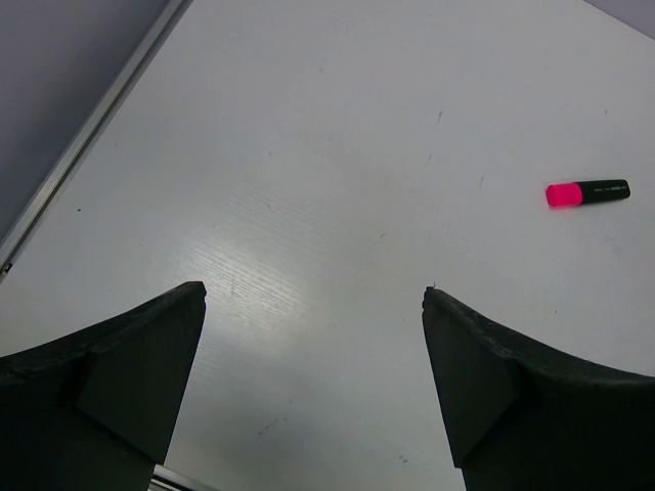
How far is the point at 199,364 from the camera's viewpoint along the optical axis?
354mm

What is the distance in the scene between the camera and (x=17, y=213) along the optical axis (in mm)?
367

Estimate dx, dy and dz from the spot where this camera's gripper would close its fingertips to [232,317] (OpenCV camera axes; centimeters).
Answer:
(-8.0, 4.6, 21.7)

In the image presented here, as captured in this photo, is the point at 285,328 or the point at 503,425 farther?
the point at 285,328

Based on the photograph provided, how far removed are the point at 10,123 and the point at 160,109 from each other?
0.13 meters

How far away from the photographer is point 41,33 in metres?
0.36

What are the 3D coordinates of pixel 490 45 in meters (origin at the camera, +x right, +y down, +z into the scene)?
(0.197, -0.246, 0.480)

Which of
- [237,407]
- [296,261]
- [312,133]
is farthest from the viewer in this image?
[312,133]

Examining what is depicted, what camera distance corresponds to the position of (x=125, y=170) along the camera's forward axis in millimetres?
376

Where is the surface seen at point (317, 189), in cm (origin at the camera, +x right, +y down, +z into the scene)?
(-1.0, -6.0, 40.5)

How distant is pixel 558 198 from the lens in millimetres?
439

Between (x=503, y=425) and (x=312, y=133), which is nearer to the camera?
(x=503, y=425)

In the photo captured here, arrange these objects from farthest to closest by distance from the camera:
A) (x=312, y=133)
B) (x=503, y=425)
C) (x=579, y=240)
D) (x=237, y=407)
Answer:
(x=579, y=240) > (x=312, y=133) > (x=237, y=407) > (x=503, y=425)

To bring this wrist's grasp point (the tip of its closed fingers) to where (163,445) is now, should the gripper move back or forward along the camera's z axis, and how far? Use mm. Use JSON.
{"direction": "back", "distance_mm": 35}

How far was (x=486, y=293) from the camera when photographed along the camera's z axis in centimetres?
41.5

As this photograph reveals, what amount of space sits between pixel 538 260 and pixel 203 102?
15.37 inches

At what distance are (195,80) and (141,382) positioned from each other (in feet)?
1.24

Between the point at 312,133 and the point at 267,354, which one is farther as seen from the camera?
the point at 312,133

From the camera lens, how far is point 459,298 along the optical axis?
1.342ft

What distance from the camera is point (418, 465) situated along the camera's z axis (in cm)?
36.9

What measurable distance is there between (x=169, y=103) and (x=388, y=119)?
0.743 ft

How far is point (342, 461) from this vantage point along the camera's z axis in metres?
0.36

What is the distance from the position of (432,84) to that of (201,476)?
45.7cm

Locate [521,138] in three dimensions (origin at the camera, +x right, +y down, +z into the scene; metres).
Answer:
(0.224, -0.128, 0.461)

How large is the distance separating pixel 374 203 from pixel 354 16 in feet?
0.73

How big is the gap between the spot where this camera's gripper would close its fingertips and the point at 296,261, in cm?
23.9

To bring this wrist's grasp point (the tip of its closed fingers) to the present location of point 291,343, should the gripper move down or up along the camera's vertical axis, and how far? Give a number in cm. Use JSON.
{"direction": "down", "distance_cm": 7.0}
